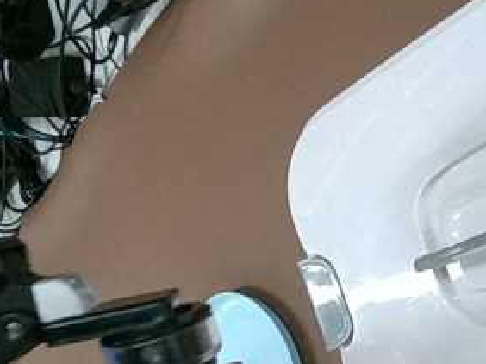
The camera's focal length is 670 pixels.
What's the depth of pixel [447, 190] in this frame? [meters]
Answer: Around 0.366 meters
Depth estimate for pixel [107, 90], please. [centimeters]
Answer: Around 93.0 centimeters
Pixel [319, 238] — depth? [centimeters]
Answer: Around 44.3 centimeters
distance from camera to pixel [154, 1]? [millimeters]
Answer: Around 800 millimeters
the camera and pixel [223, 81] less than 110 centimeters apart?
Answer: Yes
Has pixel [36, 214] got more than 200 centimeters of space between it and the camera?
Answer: No
